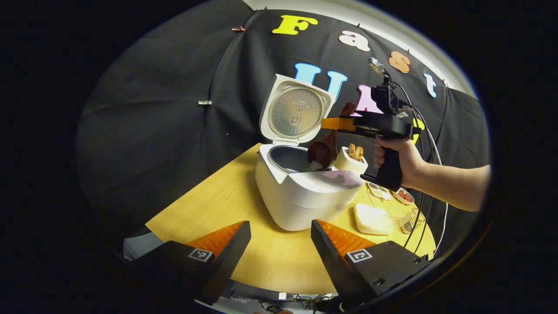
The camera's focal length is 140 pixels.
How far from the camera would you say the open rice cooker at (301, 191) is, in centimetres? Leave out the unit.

24.0

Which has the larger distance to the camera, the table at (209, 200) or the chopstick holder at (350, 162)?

chopstick holder

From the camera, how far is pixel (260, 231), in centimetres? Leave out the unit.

29.8

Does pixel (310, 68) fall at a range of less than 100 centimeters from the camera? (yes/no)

yes

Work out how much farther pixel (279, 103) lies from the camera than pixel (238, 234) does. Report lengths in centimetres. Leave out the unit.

28.2

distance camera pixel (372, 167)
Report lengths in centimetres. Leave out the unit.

81.1

